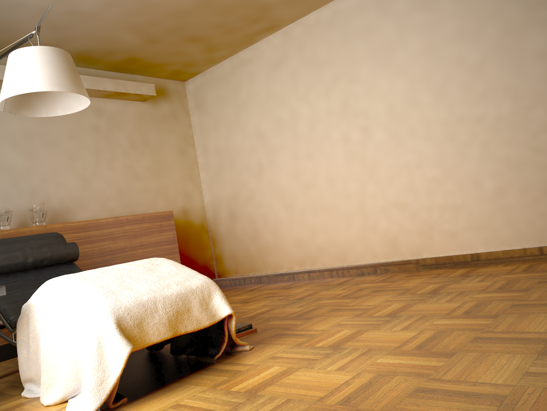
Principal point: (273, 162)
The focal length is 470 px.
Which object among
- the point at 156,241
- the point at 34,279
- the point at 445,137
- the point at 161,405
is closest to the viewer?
the point at 161,405

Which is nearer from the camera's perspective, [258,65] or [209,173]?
[258,65]

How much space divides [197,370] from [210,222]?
3.45 meters

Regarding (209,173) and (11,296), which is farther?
(209,173)

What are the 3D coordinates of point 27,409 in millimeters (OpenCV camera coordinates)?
(-1023, 1024, 1963)

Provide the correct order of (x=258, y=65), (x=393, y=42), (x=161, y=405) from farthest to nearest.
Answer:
(x=258, y=65) → (x=393, y=42) → (x=161, y=405)

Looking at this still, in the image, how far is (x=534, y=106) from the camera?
3250mm

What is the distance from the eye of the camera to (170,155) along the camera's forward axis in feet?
17.5

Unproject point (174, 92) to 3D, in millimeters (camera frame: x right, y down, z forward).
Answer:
(-1170, -831, 5600)

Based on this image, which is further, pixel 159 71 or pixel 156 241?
pixel 159 71

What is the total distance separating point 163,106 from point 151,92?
0.38 metres

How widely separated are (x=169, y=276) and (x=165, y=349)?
66 cm

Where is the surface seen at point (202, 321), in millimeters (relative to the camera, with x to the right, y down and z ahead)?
(-313, 694, 2070)

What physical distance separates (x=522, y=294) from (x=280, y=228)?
8.80 ft

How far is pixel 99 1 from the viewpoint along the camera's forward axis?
3.60 meters

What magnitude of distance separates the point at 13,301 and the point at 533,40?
12.0 feet

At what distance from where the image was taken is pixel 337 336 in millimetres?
2229

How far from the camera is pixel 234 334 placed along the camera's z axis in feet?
7.18

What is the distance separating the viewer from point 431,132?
373 centimetres

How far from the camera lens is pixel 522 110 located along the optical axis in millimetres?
3302

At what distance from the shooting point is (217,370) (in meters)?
2.03

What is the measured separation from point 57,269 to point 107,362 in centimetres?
149

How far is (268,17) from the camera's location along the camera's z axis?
4.41 meters
